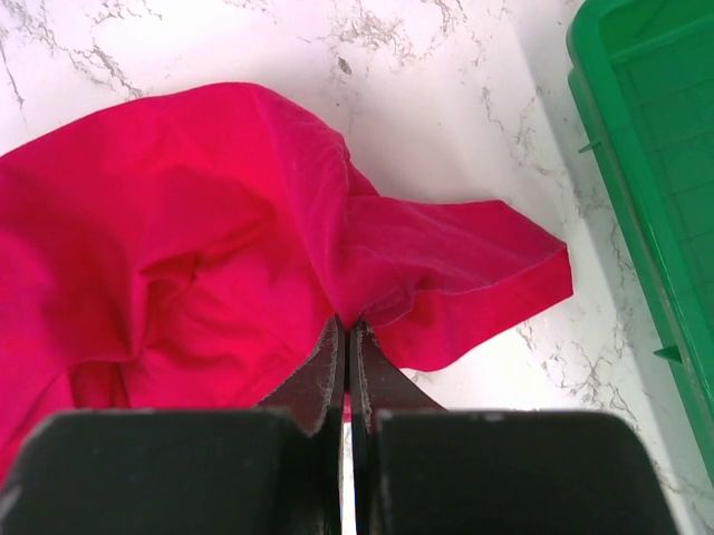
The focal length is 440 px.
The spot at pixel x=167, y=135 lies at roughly 27 cm from the camera.
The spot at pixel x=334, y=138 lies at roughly 21 cm from the camera.
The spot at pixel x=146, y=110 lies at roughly 27 cm from the camera.
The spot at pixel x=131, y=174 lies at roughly 27 cm from the camera.
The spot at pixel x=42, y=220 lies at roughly 27 cm from the camera.
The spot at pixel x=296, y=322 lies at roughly 26 cm from the camera.
